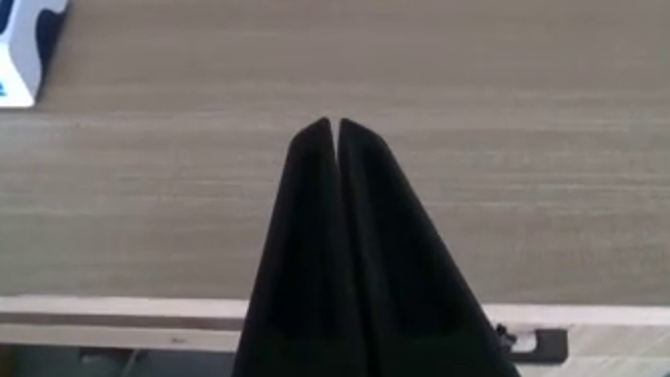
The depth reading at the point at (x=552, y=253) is 410mm.
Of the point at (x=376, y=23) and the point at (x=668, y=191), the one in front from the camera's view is the point at (x=668, y=191).
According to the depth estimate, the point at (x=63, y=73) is 473mm from the camera.
